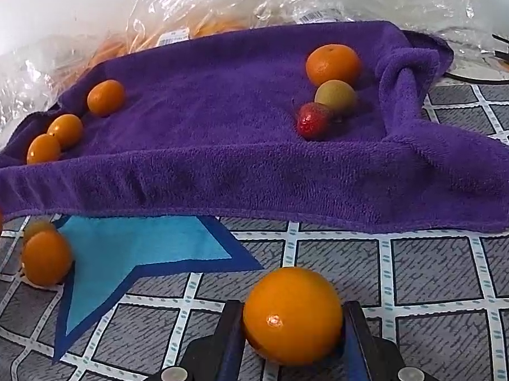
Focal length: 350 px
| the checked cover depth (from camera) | 4.9 inches |
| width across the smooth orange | 1.3 inches |
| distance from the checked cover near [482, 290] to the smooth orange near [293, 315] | 3.2 inches |
